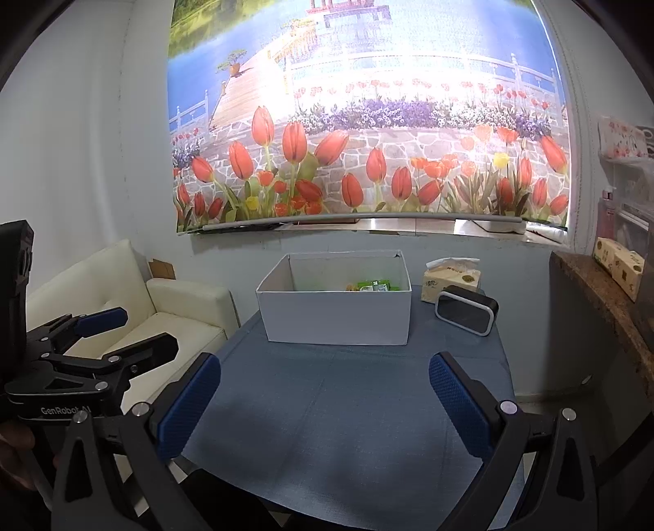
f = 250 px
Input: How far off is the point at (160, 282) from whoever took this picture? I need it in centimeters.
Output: 118.5 centimeters
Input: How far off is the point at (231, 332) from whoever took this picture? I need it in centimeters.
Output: 110.1 centimeters
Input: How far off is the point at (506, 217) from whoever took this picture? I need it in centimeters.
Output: 58.9 centimeters
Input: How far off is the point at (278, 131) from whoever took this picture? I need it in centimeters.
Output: 65.2 centimeters
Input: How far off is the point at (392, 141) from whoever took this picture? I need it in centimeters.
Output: 59.0 centimeters
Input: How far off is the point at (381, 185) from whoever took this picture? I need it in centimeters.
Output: 66.0 centimeters
